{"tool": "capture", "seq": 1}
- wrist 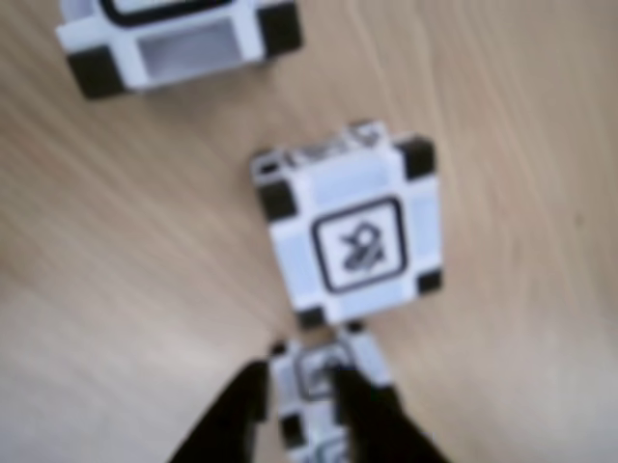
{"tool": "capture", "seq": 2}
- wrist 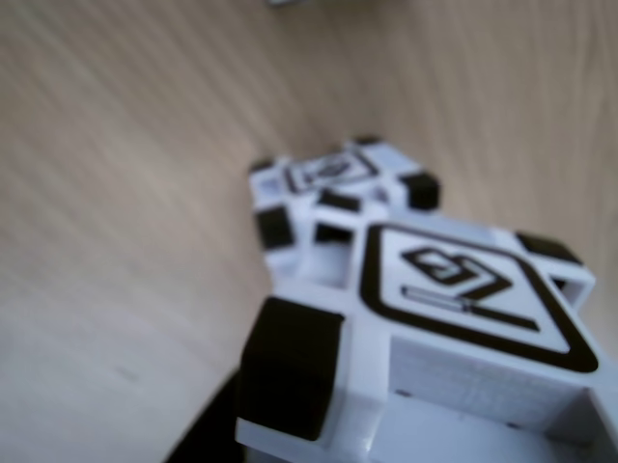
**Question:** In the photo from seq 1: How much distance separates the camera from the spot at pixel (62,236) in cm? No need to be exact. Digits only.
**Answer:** 13

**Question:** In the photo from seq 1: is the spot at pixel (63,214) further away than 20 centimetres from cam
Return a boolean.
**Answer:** false

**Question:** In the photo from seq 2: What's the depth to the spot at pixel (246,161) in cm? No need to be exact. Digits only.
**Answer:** 11

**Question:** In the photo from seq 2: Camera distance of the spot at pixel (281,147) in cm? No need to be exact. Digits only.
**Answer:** 11

